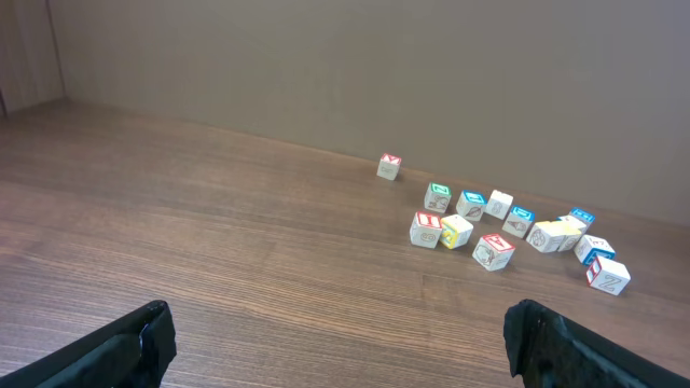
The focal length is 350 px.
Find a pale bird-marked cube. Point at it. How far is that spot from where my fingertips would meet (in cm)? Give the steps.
Where the fingertips would meet: pixel (343, 319), depth ~ 9.5 cm
Pale bird-marked cube: pixel (607, 271), depth ~ 40.9 cm
Ahead = object depth - fingertip depth = 40.9 - 9.5 = 31.4 cm
Right of the fingertips ~ 30.9 cm
Down from the fingertips ~ 5.6 cm
Total distance = sqrt(ahead**2 + right**2 + down**2) = sqrt(31.4**2 + 30.9**2 + 5.6**2) = 44.4 cm
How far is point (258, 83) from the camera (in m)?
0.589
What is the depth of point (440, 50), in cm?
53.9
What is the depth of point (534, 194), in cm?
64.0
